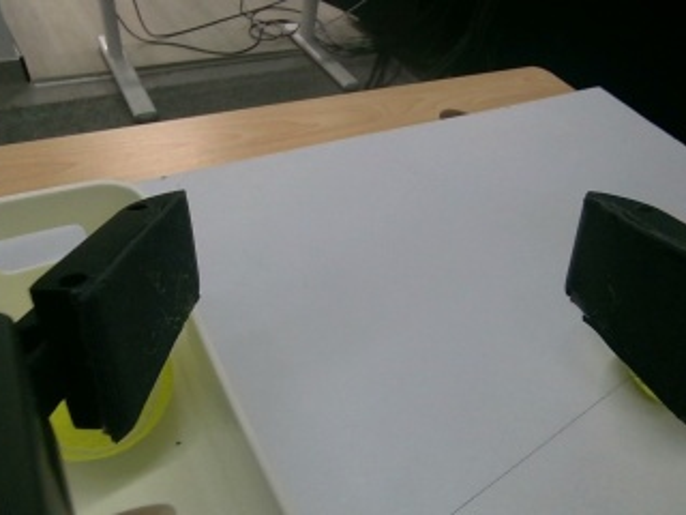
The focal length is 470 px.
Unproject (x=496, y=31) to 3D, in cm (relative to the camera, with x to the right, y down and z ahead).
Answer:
(53.9, -79.5, 161.5)

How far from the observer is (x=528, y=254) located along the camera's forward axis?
15.15 inches

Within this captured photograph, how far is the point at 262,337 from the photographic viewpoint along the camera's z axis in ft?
0.948

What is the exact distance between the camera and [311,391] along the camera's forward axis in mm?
270

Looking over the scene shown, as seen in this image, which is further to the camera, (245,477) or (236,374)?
(236,374)

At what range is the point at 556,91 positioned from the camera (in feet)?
2.211

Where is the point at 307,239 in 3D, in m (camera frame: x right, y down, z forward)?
(-0.026, -0.014, 0.351)

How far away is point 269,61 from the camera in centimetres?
209.1

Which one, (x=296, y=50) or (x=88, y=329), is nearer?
(x=88, y=329)

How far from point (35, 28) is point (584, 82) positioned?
206.3 centimetres

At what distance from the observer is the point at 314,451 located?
247 millimetres

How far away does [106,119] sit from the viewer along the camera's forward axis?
159.2 cm

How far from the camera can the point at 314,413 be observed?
26.1 cm

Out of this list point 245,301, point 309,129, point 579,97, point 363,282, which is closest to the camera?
point 245,301

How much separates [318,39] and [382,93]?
1.948 meters

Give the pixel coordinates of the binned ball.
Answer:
(101, 436)

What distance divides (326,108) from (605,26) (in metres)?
1.147

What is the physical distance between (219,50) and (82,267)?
2248 mm
